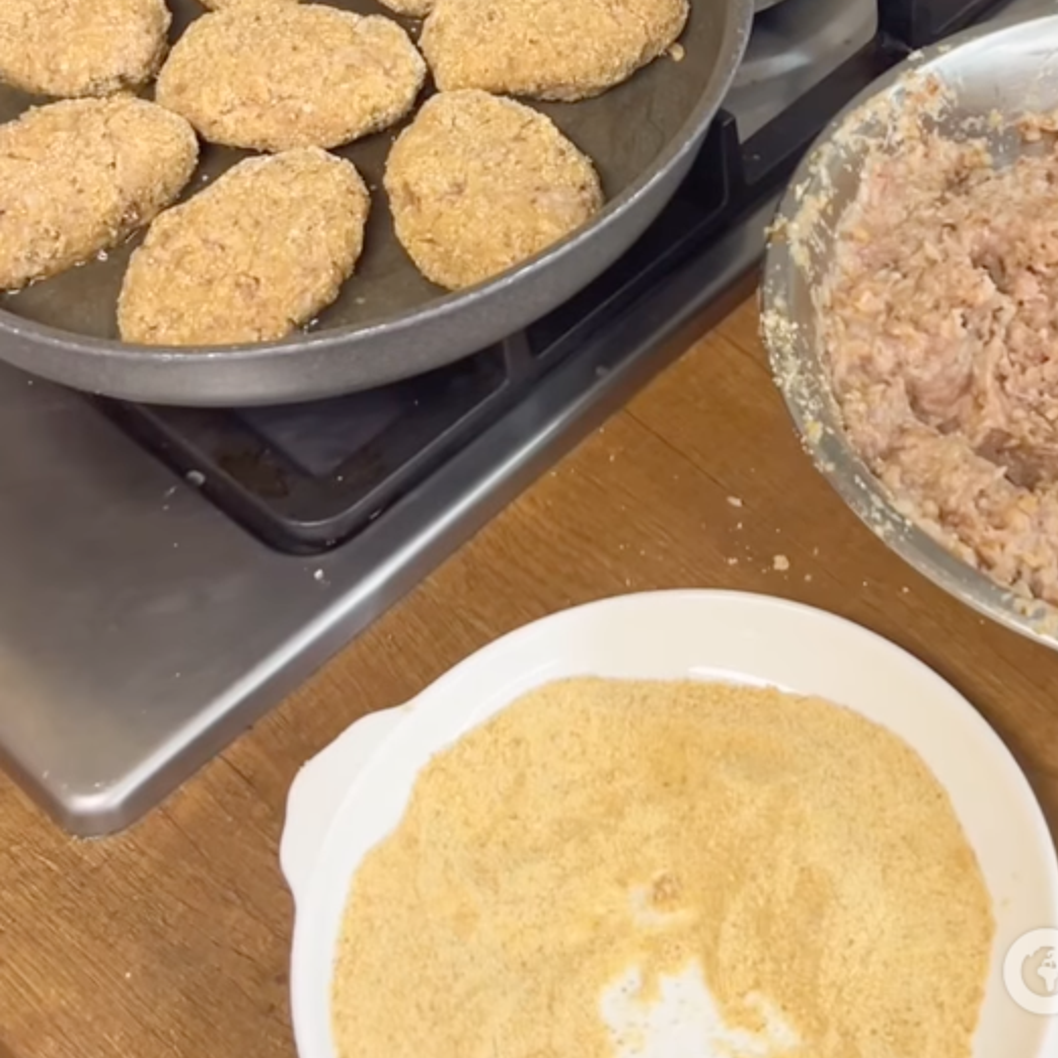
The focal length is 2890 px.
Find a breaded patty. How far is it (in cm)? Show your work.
Pixel: (554, 25)
Edges: (422, 47), (688, 1)
Span in pixels = √((688 − 422)² + (47 − 1)²) = 270 px
Actual span ≈ 9.1 cm
Distance = focal length × actual span ÷ span in pixels = 2890 × 9.1 ÷ 270 = 97.4 cm
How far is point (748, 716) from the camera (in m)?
0.820
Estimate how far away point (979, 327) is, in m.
0.862
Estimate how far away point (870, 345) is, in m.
0.852
